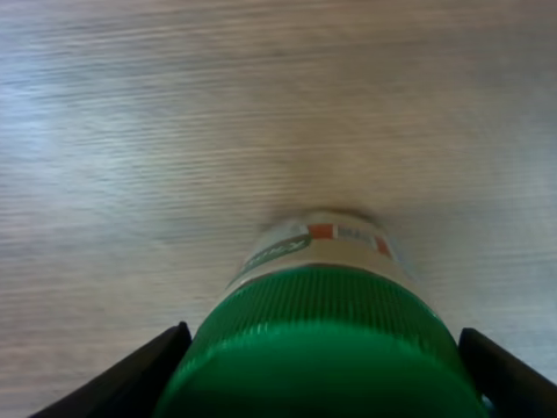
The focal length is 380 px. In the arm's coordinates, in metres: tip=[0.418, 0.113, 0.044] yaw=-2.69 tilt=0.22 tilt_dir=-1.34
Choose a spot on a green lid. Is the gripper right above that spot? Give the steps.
Green lid: at (323, 343)
Going straight down, the gripper lands at: (322, 346)
Error right in the image ≈ -0.002 m
Error up in the image ≈ 0.015 m
Image right, in the arm's axes = (cos(yaw), sin(yaw)) = (cos(-2.69), sin(-2.69)) = (-0.900, -0.436)
Image up, in the arm's axes = (-sin(yaw), cos(yaw)) = (0.436, -0.900)
Move = error right * image right + error up * image up = -0.002 * (-0.900, -0.436) + 0.015 * (0.436, -0.900) = (0.008, -0.013) m
Goal = tip + move = (0.418, 0.113) + (0.008, -0.013) = (0.426, 0.100) m
Length of the move = sqrt(0.008^2 + (-0.013)^2) = 0.015 m
Lined up (within 0.02 m)? 0.015 < 0.02, so yes
